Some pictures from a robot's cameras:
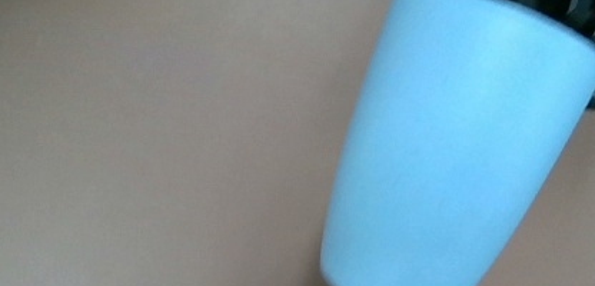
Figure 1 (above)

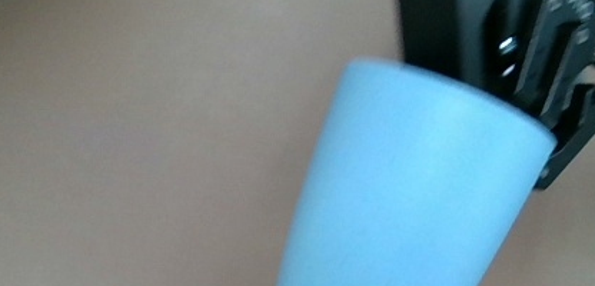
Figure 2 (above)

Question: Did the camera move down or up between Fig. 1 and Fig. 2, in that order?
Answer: up

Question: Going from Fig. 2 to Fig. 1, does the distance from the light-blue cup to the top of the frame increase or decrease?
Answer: decrease

